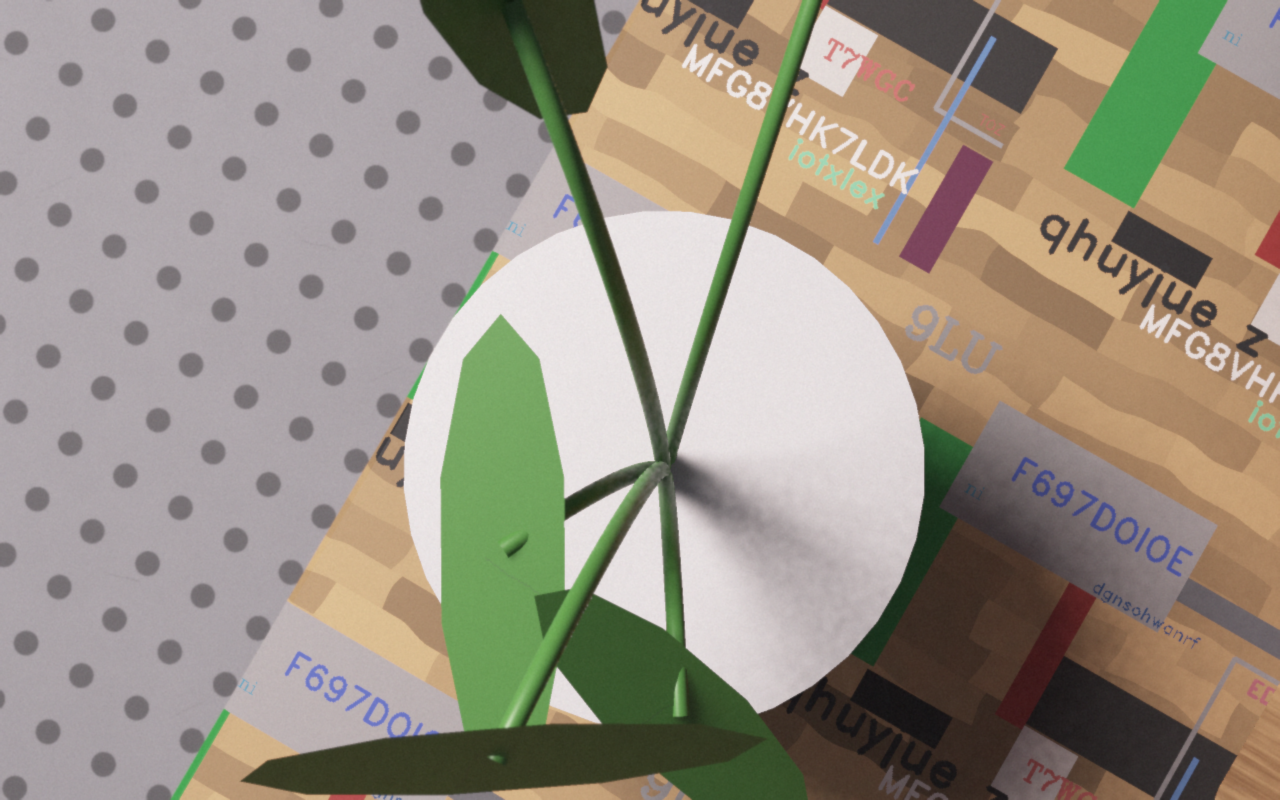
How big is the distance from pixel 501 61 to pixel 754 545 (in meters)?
0.226

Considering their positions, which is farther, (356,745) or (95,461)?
(95,461)

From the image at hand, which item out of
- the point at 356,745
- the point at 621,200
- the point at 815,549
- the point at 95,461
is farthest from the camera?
the point at 95,461

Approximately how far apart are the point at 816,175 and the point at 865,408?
140 mm

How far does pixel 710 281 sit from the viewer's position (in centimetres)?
65.6

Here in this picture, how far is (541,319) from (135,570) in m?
0.757

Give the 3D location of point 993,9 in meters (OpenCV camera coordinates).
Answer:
(0.104, -0.115, 0.779)

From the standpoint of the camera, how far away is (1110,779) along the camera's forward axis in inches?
29.97

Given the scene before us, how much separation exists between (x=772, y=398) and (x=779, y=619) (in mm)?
55

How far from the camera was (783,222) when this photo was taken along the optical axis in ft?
2.539

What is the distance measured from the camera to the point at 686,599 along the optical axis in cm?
65.0

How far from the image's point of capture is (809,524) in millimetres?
651

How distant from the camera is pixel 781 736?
2.502 ft

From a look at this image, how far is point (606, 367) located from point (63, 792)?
0.788m

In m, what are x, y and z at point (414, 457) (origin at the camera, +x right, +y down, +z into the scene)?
(-0.056, 0.014, 0.653)

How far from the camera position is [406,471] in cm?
65.2

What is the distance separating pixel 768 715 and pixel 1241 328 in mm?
179

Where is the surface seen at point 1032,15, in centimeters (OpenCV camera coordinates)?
(11.6, -11.4, 77.8)

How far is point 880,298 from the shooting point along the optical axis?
77.2cm

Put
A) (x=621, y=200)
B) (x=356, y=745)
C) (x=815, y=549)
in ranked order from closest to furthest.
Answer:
1. (x=356, y=745)
2. (x=815, y=549)
3. (x=621, y=200)

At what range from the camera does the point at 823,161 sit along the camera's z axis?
2.544ft

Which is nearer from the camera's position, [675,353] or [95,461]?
[675,353]
